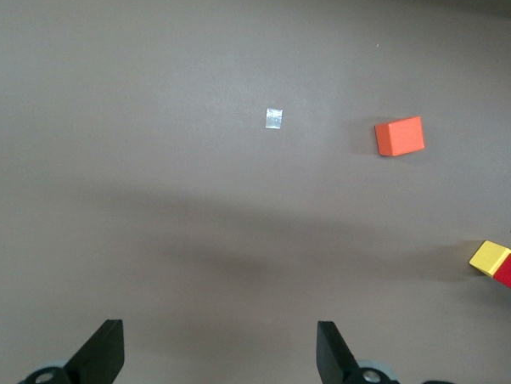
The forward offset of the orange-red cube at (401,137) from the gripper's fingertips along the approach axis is 0.33 metres.
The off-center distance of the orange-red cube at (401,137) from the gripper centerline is 0.24 metres to the right.
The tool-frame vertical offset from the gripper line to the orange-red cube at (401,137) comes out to 0.13 metres up.
